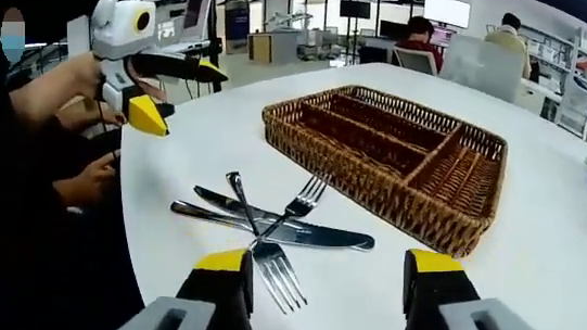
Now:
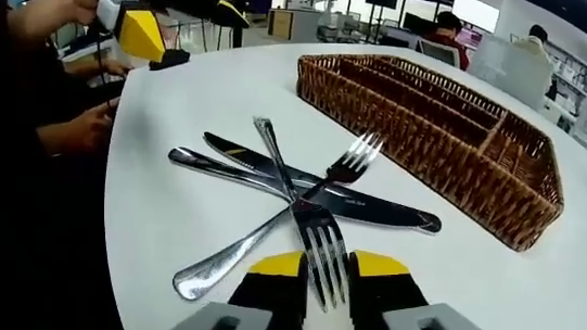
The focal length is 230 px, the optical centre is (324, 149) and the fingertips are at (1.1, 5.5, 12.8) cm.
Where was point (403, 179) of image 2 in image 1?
[347, 207]
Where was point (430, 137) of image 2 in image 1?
[362, 174]
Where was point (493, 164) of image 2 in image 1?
[413, 191]
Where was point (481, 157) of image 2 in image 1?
[403, 187]
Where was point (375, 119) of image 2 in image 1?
[323, 161]
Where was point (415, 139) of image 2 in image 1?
[352, 175]
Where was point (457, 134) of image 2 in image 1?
[398, 160]
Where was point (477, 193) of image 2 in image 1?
[407, 215]
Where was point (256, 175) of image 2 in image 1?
[235, 218]
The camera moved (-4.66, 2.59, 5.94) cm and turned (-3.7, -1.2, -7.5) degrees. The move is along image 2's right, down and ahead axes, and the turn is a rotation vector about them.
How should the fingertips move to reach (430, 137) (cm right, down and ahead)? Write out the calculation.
In image 1: (362, 174)
Lens distortion: too large to triangulate
Estimated depth: about 18.0 cm
Right of the camera: about 9.0 cm
Down from the camera: about -1.0 cm
From the fingertips = (right, down, depth) - fingertips = (9.0, -1.0, 18.0) - (1.1, 5.5, 12.8) = (7.9, -6.5, 5.2) cm
If I closed now, would that point be between the fingertips? no
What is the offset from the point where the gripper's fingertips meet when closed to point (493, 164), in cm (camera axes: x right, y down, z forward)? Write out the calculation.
In image 1: (413, 191)
Lens distortion: too large to triangulate
Estimated depth: about 14.0 cm
Right of the camera: about 12.8 cm
Down from the camera: about 1.2 cm
From the fingertips = (right, down, depth) - fingertips = (12.8, 1.2, 14.0) - (1.1, 5.5, 12.8) = (11.7, -4.3, 1.2) cm
If I closed now, would that point be between the fingertips? no
